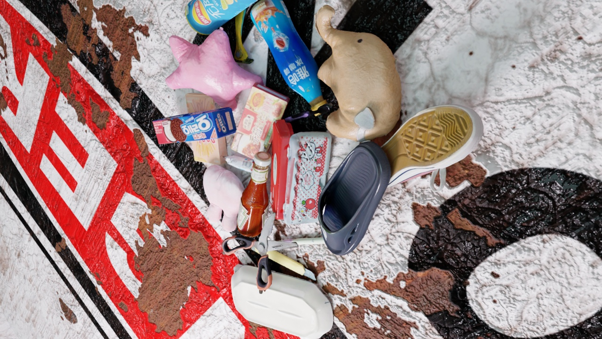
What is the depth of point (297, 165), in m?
0.805
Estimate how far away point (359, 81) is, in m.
0.662
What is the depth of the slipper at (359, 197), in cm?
76.2
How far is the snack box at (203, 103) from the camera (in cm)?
96.7
